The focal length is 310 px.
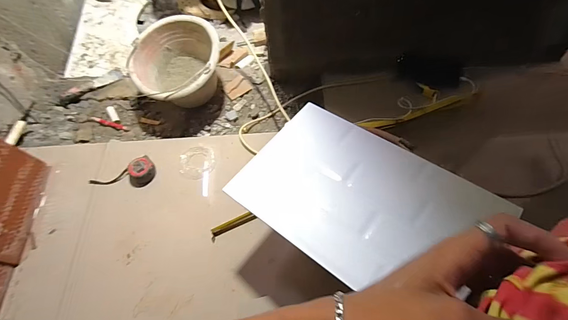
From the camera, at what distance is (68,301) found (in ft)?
2.10

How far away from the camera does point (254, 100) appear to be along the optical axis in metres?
0.93

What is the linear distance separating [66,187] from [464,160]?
135.4cm

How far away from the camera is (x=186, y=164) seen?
30.97 inches

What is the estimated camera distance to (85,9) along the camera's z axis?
1.20 meters

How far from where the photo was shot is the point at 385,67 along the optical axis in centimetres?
86.8

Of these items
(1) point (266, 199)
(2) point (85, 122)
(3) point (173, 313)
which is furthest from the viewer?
(2) point (85, 122)

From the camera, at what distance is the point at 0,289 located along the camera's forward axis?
2.103ft

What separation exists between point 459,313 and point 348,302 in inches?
2.65

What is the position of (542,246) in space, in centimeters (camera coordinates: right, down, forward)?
(17.4, 5.8, 21.1)

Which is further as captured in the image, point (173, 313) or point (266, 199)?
point (173, 313)

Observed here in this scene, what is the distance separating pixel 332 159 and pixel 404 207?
143 millimetres

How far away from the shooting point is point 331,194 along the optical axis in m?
0.52

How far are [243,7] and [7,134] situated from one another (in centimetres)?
79.8

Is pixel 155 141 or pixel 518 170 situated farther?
pixel 518 170

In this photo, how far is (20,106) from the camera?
2.941 ft

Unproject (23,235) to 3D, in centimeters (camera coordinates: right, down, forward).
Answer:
(-58.0, 16.8, 70.0)

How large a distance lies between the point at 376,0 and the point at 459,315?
71.9 cm

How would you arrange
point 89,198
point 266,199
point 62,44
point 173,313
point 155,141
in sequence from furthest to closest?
point 62,44 → point 155,141 → point 89,198 → point 173,313 → point 266,199

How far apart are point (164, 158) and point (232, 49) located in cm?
51.7

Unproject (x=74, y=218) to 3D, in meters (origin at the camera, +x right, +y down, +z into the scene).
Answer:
(-0.487, 0.136, 0.730)

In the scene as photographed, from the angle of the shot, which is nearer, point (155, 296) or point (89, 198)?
point (155, 296)

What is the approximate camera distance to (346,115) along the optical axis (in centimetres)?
93.3
